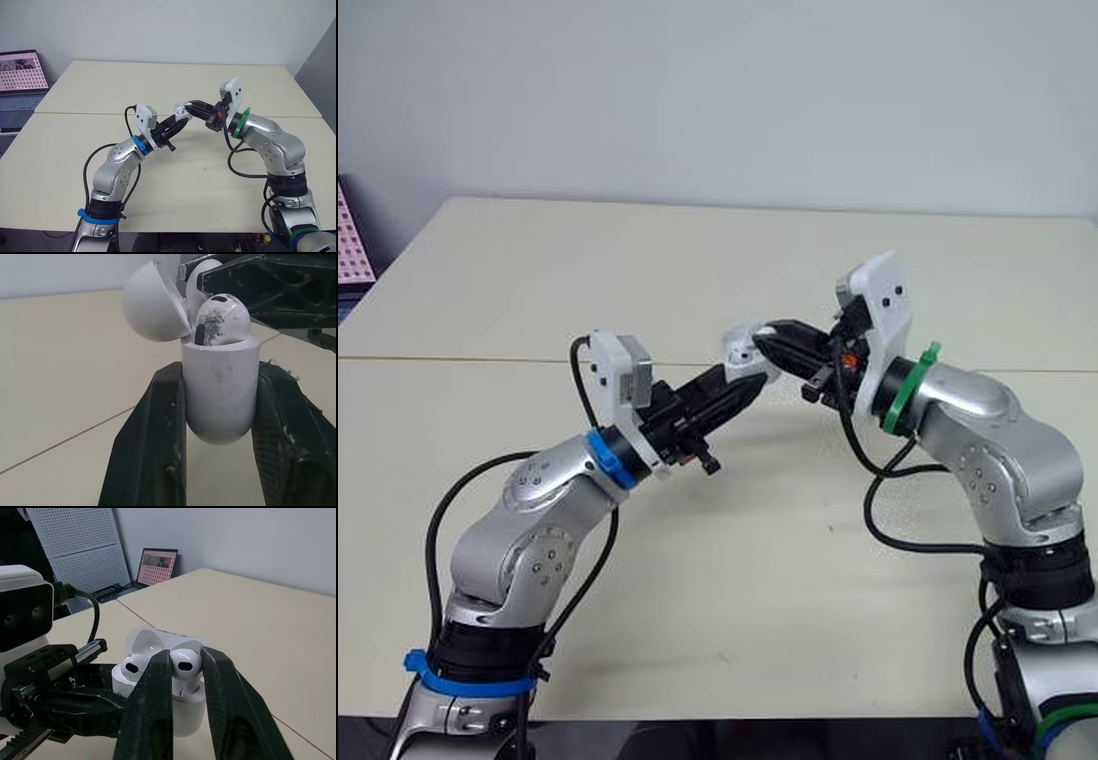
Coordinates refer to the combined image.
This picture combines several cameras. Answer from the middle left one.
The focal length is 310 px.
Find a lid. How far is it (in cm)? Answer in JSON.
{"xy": [152, 302], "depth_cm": 7.3}
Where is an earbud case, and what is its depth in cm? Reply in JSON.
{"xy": [218, 393], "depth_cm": 7.3}
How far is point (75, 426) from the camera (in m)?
0.288
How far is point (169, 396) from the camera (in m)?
0.072
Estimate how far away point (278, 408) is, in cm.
6.6
